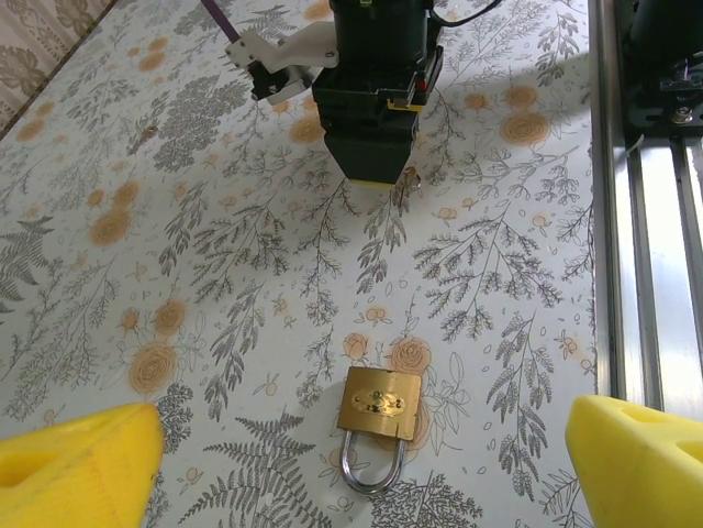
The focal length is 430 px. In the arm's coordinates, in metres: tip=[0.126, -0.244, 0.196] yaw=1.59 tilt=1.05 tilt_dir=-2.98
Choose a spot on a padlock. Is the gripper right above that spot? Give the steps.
Padlock: pixel (381, 398)
Where the gripper would land: (439, 496)
Error right in the image ~ -0.028 m
Error up in the image ~ 0.053 m
Image right, in the arm's axes = (cos(yaw), sin(yaw)) = (cos(1.59), sin(1.59)) = (-0.019, 1.000)
Image up, in the arm's axes = (-sin(yaw), cos(yaw)) = (-1.000, -0.019)
Move = error right * image right + error up * image up = -0.028 * (-0.019, 1.000) + 0.053 * (-1.000, -0.019) = (-0.052, -0.029) m
Goal = tip + move = (0.126, -0.244) + (-0.052, -0.029) = (0.074, -0.273) m
Length of the move = sqrt((-0.052)**2 + (-0.029)**2) = 0.060 m
Lined up (within 0.02 m)? 0.060 >= 0.02, so no
